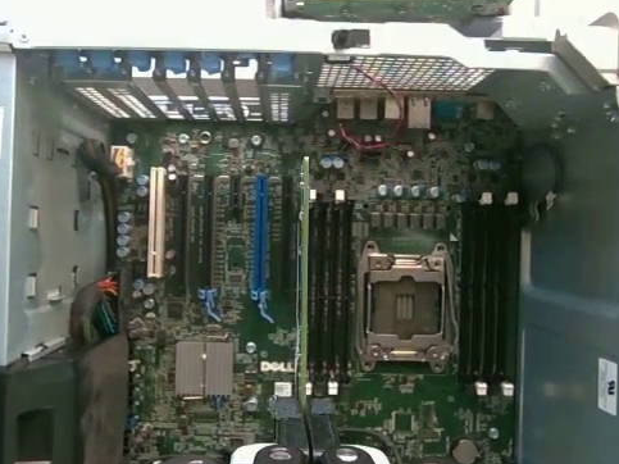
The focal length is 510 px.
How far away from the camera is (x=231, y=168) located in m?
0.402

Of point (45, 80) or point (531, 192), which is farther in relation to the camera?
point (531, 192)

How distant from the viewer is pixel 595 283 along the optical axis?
31.9 centimetres

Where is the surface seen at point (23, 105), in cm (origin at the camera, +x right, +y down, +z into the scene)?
(-15.4, -6.8, 26.0)

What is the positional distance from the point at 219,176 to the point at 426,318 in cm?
19.9

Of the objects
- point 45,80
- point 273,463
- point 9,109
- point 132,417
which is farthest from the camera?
point 132,417

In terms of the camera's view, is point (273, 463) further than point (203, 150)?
No

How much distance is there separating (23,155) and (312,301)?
23.1 cm

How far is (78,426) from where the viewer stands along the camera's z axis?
285 mm

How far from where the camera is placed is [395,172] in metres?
0.409

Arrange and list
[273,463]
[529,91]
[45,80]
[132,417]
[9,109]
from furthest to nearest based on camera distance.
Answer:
1. [132,417]
2. [529,91]
3. [45,80]
4. [9,109]
5. [273,463]

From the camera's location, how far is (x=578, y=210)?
34.0 cm

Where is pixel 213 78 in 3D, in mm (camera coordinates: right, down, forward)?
(-57, -90, 293)

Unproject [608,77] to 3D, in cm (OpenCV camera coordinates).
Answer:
(15.4, -8.0, 26.7)

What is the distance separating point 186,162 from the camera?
399 millimetres

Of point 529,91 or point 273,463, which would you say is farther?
point 529,91

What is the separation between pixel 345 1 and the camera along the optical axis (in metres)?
0.352

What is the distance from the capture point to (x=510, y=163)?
0.414 meters

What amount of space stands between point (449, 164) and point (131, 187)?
25.5cm

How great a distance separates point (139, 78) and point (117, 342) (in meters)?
0.184

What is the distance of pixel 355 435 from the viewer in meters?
0.405

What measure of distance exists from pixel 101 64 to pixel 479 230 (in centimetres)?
30.1

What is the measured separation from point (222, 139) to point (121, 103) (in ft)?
0.287
